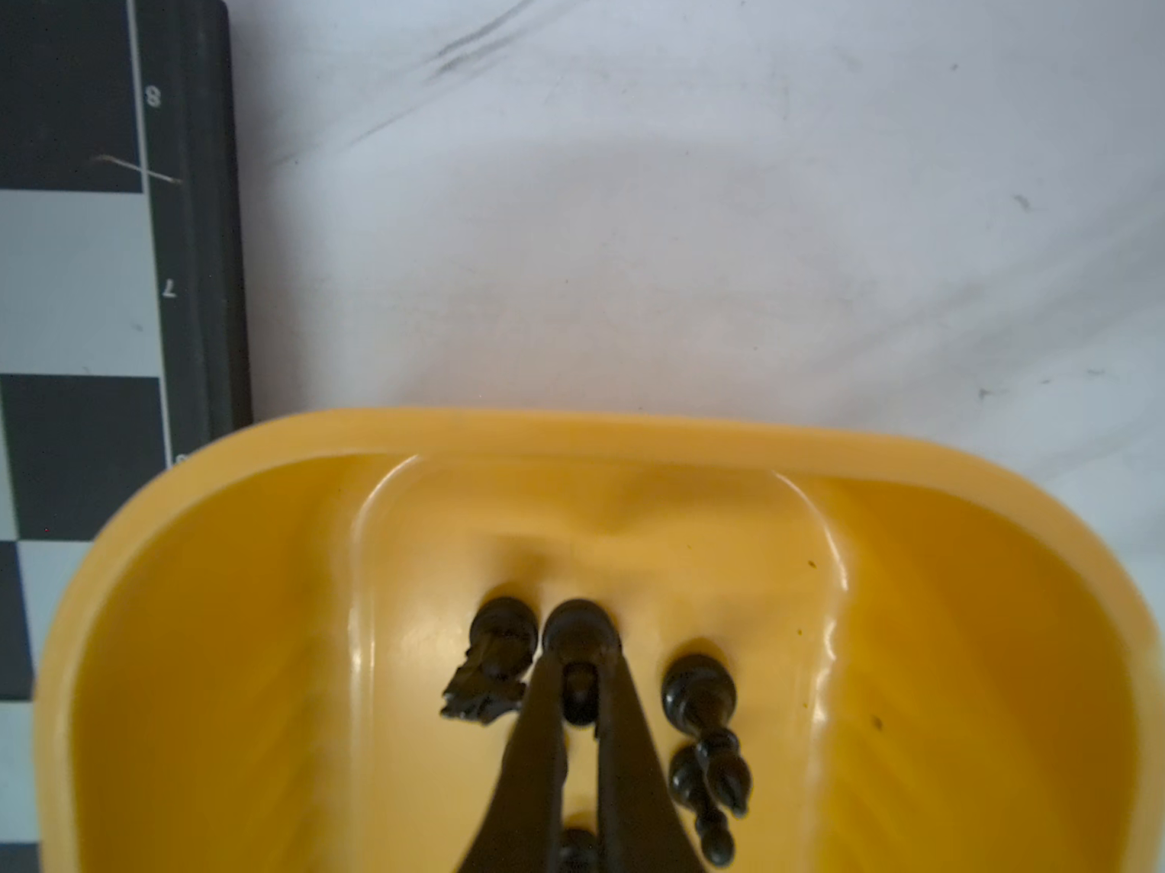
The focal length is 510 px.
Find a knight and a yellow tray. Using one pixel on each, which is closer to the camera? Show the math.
Knight: pixel (492, 663), depth: about 11.6 cm
Yellow tray: pixel (972, 591), depth: about 9.5 cm
Compare the depths: 9.5 < 11.6
Answer: yellow tray
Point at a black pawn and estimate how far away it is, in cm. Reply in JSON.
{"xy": [580, 630], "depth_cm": 13.0}
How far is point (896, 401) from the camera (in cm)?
13.3
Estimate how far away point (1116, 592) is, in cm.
6.9
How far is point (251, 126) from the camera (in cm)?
12.2
